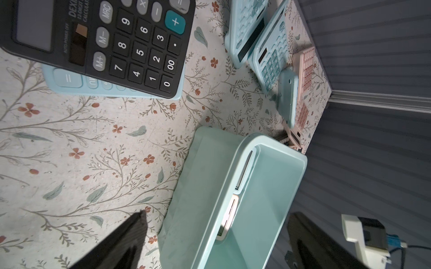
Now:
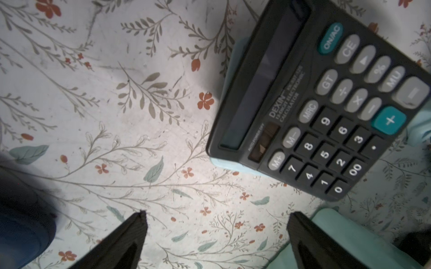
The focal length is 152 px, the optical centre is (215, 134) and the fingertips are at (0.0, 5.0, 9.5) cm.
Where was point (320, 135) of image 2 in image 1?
[129, 35]
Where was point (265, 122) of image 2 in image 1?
[68, 22]
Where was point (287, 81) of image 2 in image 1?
out of view
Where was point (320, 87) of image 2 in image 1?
out of view
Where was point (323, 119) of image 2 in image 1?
[123, 19]
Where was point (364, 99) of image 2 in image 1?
[147, 2]
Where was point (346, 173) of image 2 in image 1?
[165, 68]
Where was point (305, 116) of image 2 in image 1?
[105, 16]
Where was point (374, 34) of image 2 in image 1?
out of view
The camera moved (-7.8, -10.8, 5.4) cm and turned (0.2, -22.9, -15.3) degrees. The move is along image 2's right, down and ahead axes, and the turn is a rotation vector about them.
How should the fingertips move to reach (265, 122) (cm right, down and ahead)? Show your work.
In image 1: (68, 22)
Lens distortion: small
Without the rotation = (68, 22) rotated by (-0.2, 22.9, 15.3) degrees = (181, 25)
Disparity in y = 25 - 122 = -97 px
Pixels from centre = 25 - 134 = -109 px
Depth = (focal length × move down - pixels from centre × move ahead) / disparity = (152 × (-10.8) - (-109) × 5.4) / (-97) = (-1641.6 - (-588.6)) / (-97) = -1053 / (-97) = 10.9 cm
Right of the camera = (x - centre x) × depth / focal length = (265 - 215) × 10.9 / 152 = 3.6 cm
Down from the camera = (y - centre y) × depth / focal length = (122 - 134) × 10.9 / 152 = -0.9 cm
From the fingertips = (right, down, depth) - fingertips = (3.6, -0.9, 10.9) - (0.0, 5.0, 9.5) = (3.6, -5.9, 1.4) cm
Would closing now pinch that exact spot? no
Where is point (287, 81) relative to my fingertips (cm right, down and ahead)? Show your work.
In image 1: out of view, so can't triangulate
Estimated depth ≈ 10.4 cm
Right of the camera ≈ 5.0 cm
Down from the camera ≈ -3.4 cm
From the fingertips = (right, down, depth) - fingertips = (5.0, -3.4, 10.4) - (0.0, 5.0, 9.5) = (5.0, -8.4, 0.9) cm
Would closing now pinch that exact spot? no
